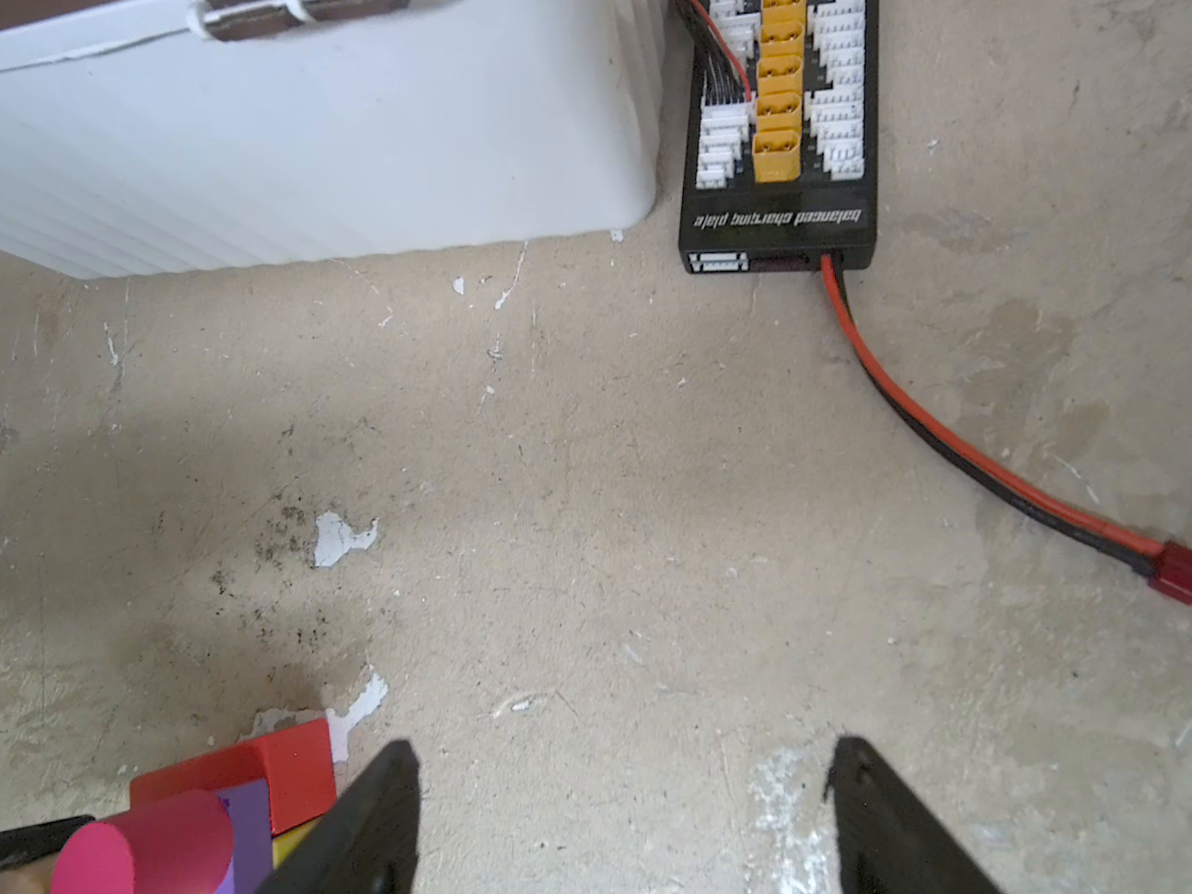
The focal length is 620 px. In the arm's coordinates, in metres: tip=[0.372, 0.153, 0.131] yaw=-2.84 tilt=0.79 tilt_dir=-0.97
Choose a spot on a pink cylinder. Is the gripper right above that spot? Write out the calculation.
Pink cylinder: pixel (141, 865)
Where the gripper would land: (715, 685)
Gap right in the picture: about -0.144 m
Gap up in the picture: about -0.039 m
Picture right, in the arm's axes = (cos(yaw), sin(yaw)) = (cos(-2.84), sin(-2.84)) = (-0.955, -0.297)
Picture up, in the arm's axes = (-sin(yaw), cos(yaw)) = (0.297, -0.955)
Move = gap right * picture right + gap up * picture up = -0.144 * (-0.955, -0.297) + (-0.039) * (0.297, -0.955) = (0.126, 0.080) m
Goal = tip + move = (0.372, 0.153) + (0.126, 0.080) = (0.498, 0.233) m
Distance to move = sqrt(0.126^2 + 0.080^2) = 0.149 m
Lined up (within 0.02 m)? 0.149 >= 0.02, so no
